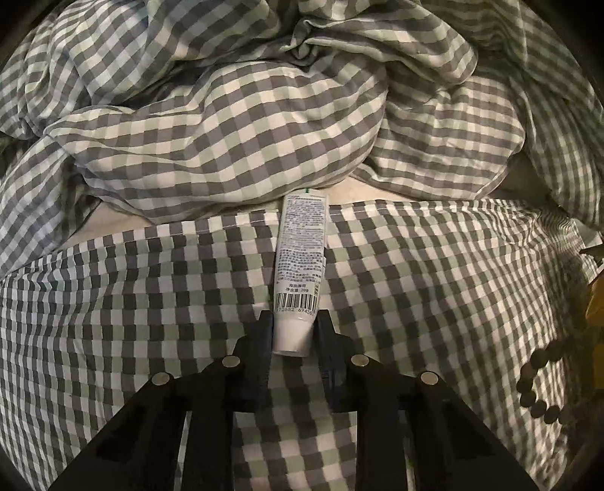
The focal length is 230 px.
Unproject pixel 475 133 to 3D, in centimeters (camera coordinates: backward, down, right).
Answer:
(-14.0, -11.4, 16.5)

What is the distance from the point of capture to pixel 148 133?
0.372ft

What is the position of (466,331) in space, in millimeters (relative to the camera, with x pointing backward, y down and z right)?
(-126, 51, 123)

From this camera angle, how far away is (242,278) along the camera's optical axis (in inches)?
5.19

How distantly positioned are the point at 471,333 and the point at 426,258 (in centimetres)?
6.7

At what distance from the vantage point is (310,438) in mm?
92

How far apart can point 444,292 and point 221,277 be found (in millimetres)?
151

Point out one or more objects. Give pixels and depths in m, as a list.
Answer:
- duvet (226, 132): 0.125 m
- gingham sheet (150, 302): 0.119 m

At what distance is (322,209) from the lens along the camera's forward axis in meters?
0.147

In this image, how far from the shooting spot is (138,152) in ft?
0.364

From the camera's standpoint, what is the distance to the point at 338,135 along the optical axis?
14.0cm

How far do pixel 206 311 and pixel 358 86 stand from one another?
17.1 cm

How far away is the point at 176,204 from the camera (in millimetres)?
133

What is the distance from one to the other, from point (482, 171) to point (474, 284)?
11.4 centimetres

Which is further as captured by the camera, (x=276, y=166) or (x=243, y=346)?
(x=276, y=166)

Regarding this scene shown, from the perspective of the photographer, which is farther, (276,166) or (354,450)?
(276,166)

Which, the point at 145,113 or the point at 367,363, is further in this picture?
the point at 145,113

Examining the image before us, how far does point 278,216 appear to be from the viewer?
15.2 centimetres
